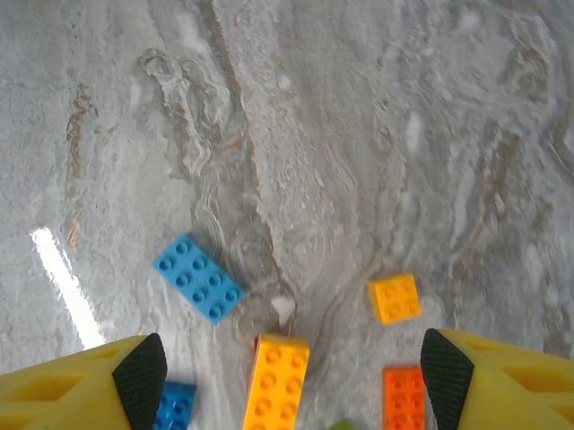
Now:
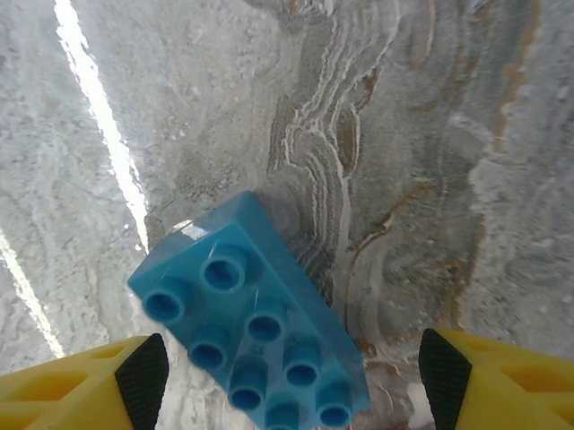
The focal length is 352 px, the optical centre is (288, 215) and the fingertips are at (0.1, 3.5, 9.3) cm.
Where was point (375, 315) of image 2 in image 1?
[245, 270]
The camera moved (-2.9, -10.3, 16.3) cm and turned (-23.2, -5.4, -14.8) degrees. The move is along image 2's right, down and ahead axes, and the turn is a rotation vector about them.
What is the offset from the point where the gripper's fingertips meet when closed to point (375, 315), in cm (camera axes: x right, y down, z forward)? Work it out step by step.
Match in image 1: (245, 270)
Lens distortion: small
Corrected for the turn = (245, 270) rotated by (23.2, 5.4, 14.8) degrees = (284, 118)
Parallax in y = 118 - 315 = -197 px
Pixels from centre = 118 - 215 = -97 px
Depth = (focal length * move down - pixels from centre * move ahead) / parallax = (352 * (-10.3) - (-97) * 16.3) / (-197) = (-3625.6 - (-1581.1)) / (-197) = -2044.5 / (-197) = 10.4 cm
Right of the camera = (x - centre x) * depth / focal length = (375 - 288) * 10.4 / 352 = 2.6 cm
Down from the camera = (y - centre y) * depth / focal length = (315 - 215) * 10.4 / 352 = 3.0 cm
From the fingertips = (right, down, depth) - fingertips = (2.6, 3.0, 10.4) - (0.1, 3.5, 9.3) = (2.5, -0.5, 1.1) cm
If I closed now, would that point be between the fingertips? maybe
